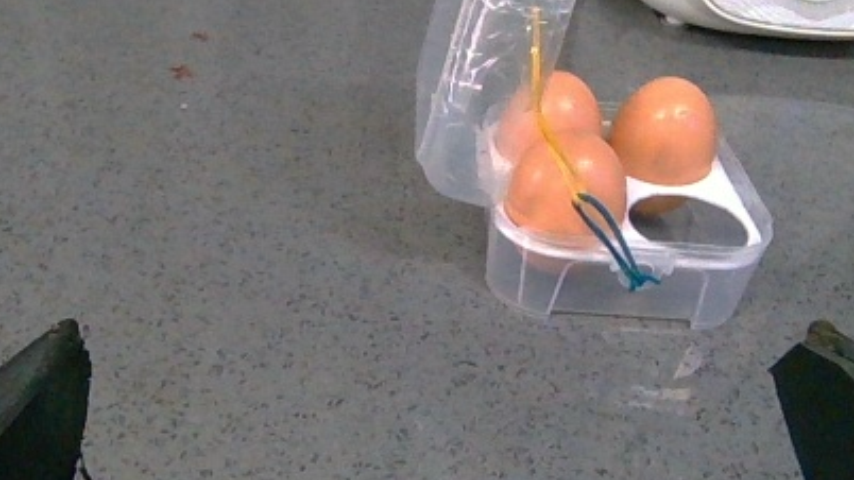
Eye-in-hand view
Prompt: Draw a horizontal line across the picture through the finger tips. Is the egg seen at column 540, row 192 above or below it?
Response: above

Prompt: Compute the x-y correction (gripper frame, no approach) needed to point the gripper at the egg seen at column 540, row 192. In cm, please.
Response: 5.5 cm right, 8.3 cm down

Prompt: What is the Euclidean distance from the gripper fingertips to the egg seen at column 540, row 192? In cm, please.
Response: 20.0 cm

